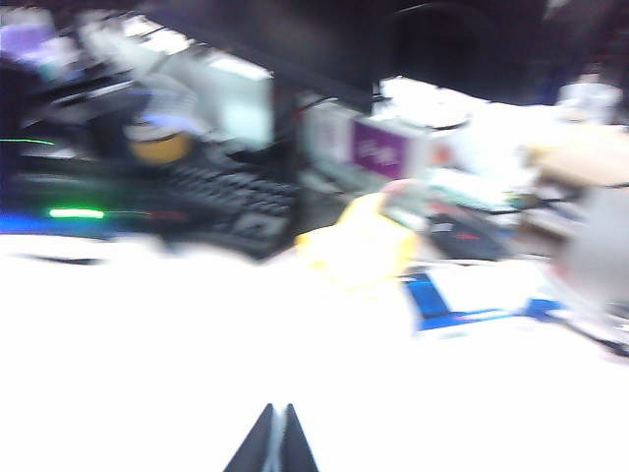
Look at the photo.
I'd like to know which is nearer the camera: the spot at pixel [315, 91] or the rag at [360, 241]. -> the spot at pixel [315, 91]
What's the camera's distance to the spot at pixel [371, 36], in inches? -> 16.5 in
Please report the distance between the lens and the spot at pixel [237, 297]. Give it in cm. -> 58.6 cm
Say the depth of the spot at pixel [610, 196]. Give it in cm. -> 50.4 cm
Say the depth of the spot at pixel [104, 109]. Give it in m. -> 0.788 m
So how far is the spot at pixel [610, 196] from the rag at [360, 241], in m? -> 0.306 m
